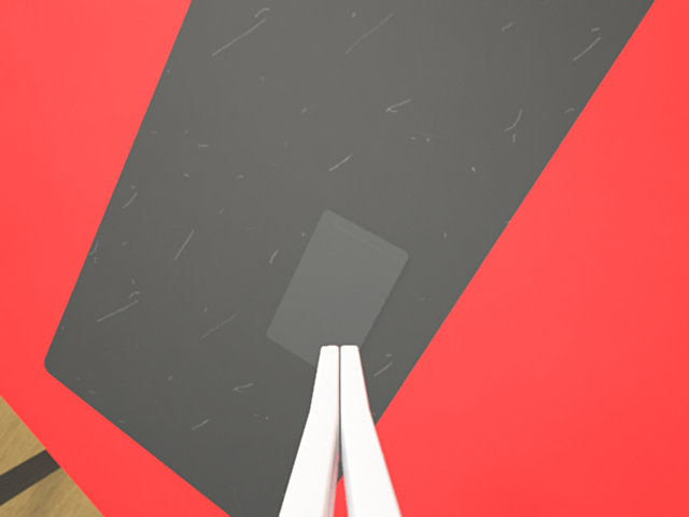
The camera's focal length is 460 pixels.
depth of the card at (336, 290)
(a) 0.260 meters
(b) 0.515 meters
(a) 0.260 meters
depth of the point at (623, 105)
(a) 0.436 meters
(b) 0.212 meters
(b) 0.212 meters
depth of the point at (207, 85)
(a) 0.037 meters
(b) 0.072 meters
(c) 0.139 meters
(d) 0.268 meters
(d) 0.268 meters
depth of the point at (271, 79)
(a) 1.970 meters
(b) 0.257 meters
(c) 0.506 meters
(d) 0.999 meters
(b) 0.257 meters
depth of the point at (507, 409)
(a) 0.243 meters
(b) 0.476 meters
(c) 0.124 meters
(a) 0.243 meters
depth of the point at (380, 247)
(a) 0.371 meters
(b) 0.250 meters
(c) 0.551 meters
(b) 0.250 meters
Would the point at (340, 311) be farther from the viewpoint than the point at (623, 193)?
(a) Yes
(b) No
(a) Yes
Can you estimate how far the card at (336, 290) is from the point at (623, 105)?
(a) 0.168 meters
(b) 0.037 meters
(c) 0.079 meters
(a) 0.168 meters
